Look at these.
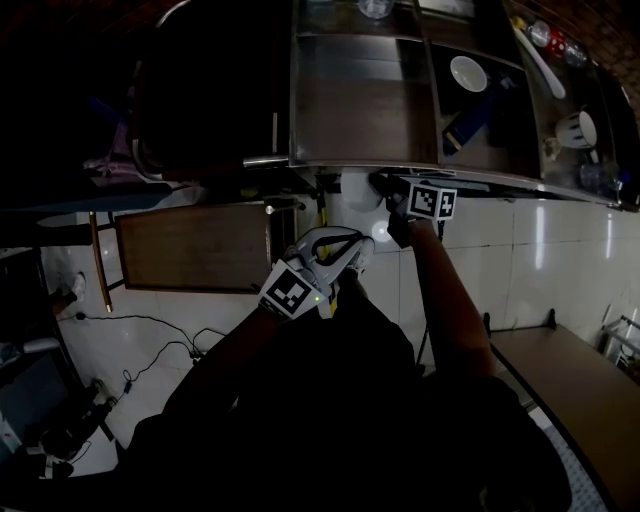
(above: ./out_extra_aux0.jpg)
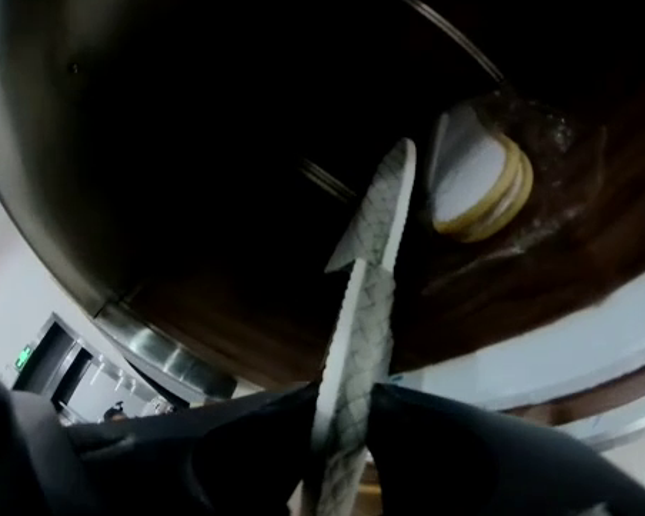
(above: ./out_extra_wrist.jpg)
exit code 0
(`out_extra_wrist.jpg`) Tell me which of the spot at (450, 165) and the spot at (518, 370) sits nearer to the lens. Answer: the spot at (518, 370)
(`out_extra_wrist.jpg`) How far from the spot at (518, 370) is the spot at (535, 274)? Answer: about 4.4 cm
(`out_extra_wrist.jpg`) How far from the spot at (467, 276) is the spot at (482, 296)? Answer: about 1.9 cm
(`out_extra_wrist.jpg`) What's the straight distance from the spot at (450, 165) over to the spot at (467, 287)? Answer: about 12.0 cm
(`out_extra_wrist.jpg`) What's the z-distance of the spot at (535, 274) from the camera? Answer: about 7.2 cm
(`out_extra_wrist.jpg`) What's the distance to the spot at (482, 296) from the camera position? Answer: about 9.5 cm
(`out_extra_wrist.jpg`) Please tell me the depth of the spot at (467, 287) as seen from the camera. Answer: about 10.8 cm
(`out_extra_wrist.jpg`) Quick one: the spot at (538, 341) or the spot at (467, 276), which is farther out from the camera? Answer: the spot at (467, 276)
